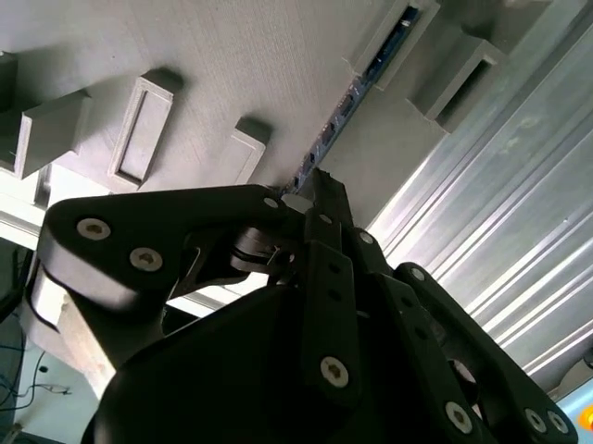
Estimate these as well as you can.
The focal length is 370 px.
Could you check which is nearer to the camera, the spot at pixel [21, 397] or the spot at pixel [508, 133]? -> the spot at pixel [508, 133]
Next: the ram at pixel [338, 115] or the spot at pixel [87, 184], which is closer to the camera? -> the ram at pixel [338, 115]
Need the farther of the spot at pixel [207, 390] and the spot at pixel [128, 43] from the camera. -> the spot at pixel [128, 43]
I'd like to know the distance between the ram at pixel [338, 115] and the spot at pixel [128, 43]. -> 10.0 cm
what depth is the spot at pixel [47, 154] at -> 16.8 cm
